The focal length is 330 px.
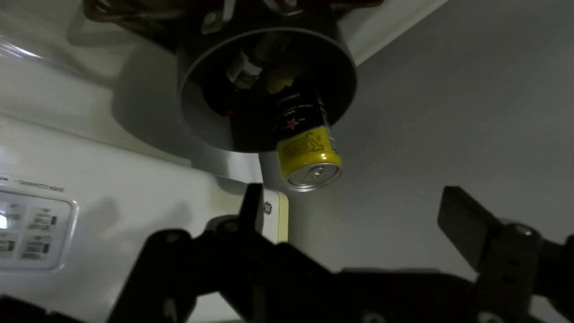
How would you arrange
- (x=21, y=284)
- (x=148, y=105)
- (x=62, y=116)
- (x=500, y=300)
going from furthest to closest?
(x=148, y=105)
(x=62, y=116)
(x=21, y=284)
(x=500, y=300)

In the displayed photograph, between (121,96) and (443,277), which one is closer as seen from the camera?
(443,277)

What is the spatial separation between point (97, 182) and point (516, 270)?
0.30 m

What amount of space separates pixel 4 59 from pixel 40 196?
14.7cm

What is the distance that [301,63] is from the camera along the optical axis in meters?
0.34

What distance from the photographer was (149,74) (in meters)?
0.39

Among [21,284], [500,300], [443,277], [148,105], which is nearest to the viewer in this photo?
[500,300]

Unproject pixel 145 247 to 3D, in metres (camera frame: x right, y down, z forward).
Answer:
(-0.045, 0.027, 0.102)

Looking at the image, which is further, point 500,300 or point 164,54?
point 164,54

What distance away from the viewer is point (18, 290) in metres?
0.23

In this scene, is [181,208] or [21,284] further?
[181,208]

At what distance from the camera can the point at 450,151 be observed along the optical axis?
0.37m

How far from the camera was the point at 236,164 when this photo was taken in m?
0.48

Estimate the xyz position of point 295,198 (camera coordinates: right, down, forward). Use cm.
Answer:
(0.9, 5.3, 48.3)

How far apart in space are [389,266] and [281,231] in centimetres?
14.1

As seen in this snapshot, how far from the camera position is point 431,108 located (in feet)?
1.29

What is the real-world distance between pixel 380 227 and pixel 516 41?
0.25 m

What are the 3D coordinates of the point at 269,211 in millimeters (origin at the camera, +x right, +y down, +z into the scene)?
(-25, 62, 424)

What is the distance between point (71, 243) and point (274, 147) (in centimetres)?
21.0

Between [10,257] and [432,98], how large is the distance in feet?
1.40

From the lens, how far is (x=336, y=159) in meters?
0.29

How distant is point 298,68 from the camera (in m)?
0.34

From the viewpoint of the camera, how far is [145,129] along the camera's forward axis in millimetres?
386
